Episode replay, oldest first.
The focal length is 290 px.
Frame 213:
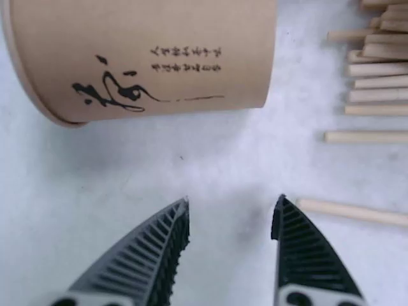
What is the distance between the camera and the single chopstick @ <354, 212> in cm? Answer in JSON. {"value_cm": 14.0}
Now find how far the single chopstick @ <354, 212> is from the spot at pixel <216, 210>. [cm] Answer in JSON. {"value_cm": 6.8}
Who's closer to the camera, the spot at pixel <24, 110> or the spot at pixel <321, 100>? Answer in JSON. {"value": "spot at pixel <321, 100>"}
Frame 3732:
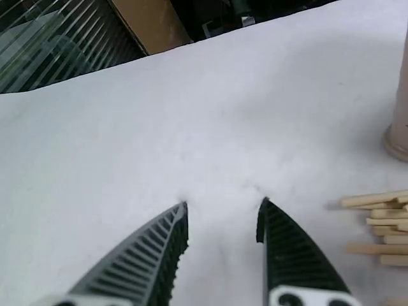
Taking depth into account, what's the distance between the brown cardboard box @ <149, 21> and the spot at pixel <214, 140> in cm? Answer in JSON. {"value_cm": 83.7}
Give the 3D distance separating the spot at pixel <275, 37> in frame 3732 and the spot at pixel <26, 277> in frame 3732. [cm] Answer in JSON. {"value_cm": 34.9}
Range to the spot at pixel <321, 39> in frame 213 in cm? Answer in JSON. {"value_cm": 15.4}
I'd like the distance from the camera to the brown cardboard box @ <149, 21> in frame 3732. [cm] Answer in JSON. {"value_cm": 96.3}
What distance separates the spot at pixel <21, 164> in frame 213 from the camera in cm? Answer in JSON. {"value_cm": 18.1}
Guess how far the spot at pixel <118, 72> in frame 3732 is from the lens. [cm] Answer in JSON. {"value_cm": 42.8}
